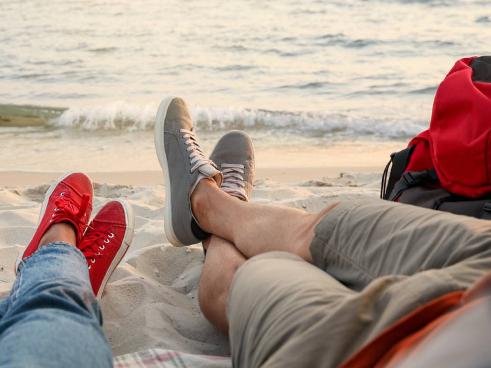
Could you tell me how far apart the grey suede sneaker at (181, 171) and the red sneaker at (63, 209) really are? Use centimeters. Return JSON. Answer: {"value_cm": 30}
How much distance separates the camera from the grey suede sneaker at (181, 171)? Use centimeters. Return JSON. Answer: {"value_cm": 143}
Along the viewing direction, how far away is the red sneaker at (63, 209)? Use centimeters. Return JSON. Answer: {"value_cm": 124}
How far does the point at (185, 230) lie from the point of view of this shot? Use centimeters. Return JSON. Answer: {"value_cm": 134}
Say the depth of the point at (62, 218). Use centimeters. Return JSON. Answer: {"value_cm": 121}
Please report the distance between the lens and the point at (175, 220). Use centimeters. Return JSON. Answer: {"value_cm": 136}
